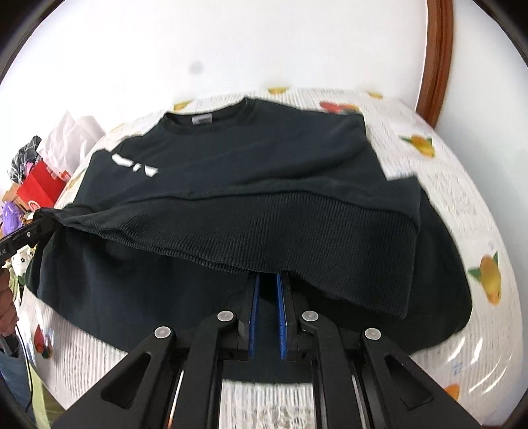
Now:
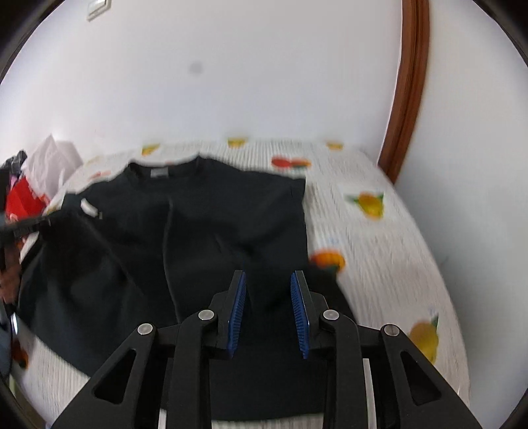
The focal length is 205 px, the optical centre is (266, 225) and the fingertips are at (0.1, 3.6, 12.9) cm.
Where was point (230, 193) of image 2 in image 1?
[287, 127]
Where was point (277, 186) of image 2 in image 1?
[340, 119]
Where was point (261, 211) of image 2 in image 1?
[327, 141]
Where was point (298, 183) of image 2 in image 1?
[359, 118]
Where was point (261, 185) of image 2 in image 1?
[322, 118]
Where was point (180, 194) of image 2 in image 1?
[230, 134]
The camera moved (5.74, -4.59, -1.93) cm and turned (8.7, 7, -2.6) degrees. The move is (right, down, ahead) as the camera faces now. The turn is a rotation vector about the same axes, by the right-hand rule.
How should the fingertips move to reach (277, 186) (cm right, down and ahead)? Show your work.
Same point in image 1: (340, 119)
Lens distortion: too large to triangulate
Depth by eye ≈ 30.7 cm
Right of the camera ≈ 1.7 cm
Down from the camera ≈ -6.0 cm
Offset = (right, down, depth) - fingertips = (1.7, -6.0, 30.7) - (0.1, 3.6, 12.9) = (1.6, -9.6, 17.8) cm
Between the fingers? no
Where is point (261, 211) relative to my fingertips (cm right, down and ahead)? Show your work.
Same point in image 1: (327, 141)
Lens distortion: too large to triangulate
Depth by eye ≈ 27.1 cm
Right of the camera = (x - centre x) · depth / focal length = (261 - 266) · 27.1 / 205 = -0.7 cm
Down from the camera = (y - centre y) · depth / focal length = (211 - 225) · 27.1 / 205 = -1.9 cm
Offset = (right, down, depth) - fingertips = (-0.7, -1.9, 27.1) - (0.1, 3.6, 12.9) = (-0.8, -5.5, 14.2) cm
Between the fingers? no
